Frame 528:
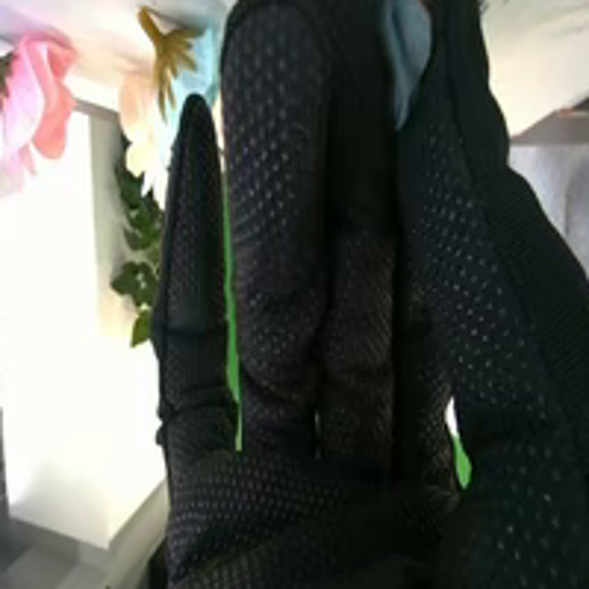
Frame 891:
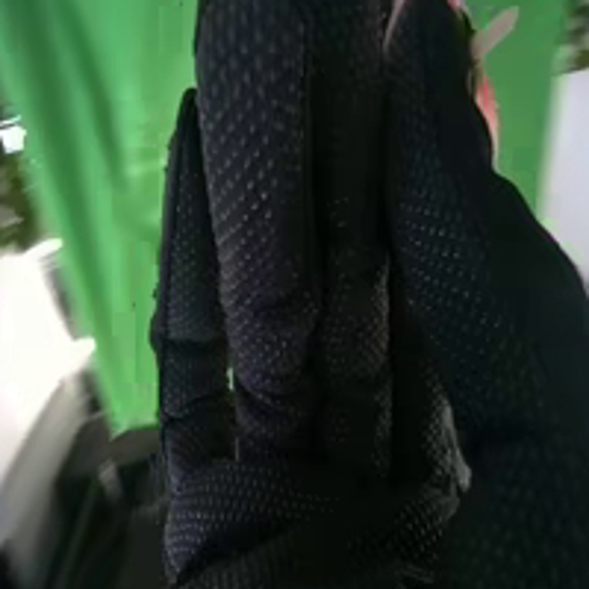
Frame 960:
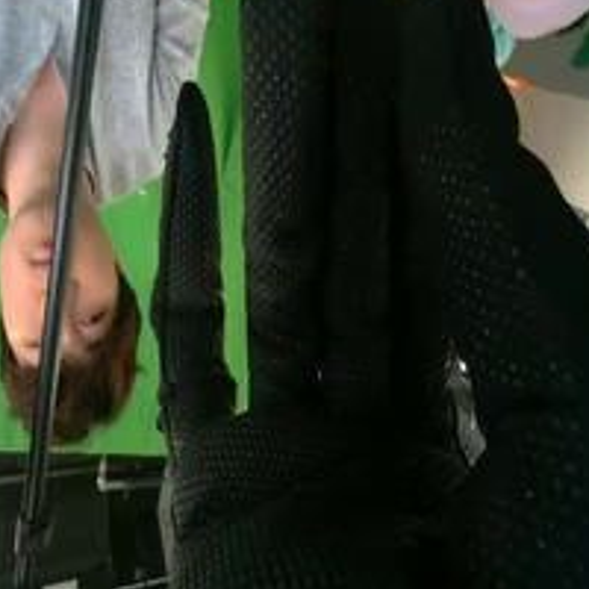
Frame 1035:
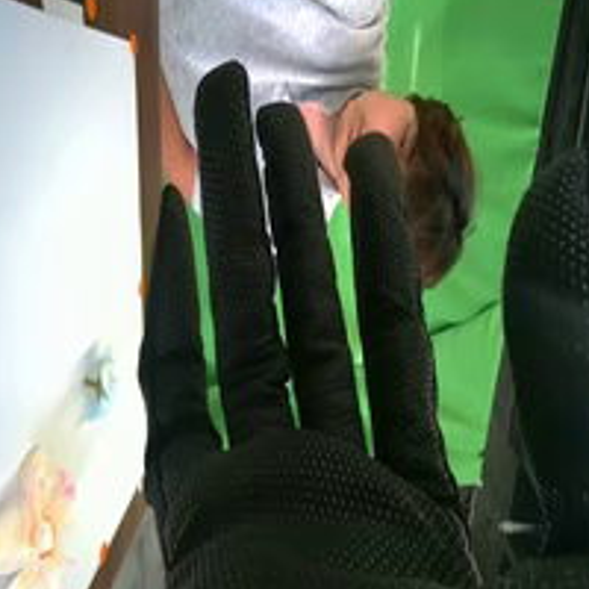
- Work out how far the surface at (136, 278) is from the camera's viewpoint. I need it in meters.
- 0.37 metres.
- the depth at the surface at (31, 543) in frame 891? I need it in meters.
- 2.25 metres.
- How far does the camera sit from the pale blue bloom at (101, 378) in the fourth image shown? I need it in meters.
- 0.30 metres.
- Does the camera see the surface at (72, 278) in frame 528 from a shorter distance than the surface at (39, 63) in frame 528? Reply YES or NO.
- NO.
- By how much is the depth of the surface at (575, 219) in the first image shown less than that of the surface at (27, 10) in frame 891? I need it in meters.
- 0.46 metres.
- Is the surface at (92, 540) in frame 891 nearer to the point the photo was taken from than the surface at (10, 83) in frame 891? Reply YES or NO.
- NO.
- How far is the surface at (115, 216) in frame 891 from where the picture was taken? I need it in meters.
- 1.18 metres.
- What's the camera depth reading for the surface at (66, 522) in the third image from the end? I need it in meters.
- 2.50 metres.
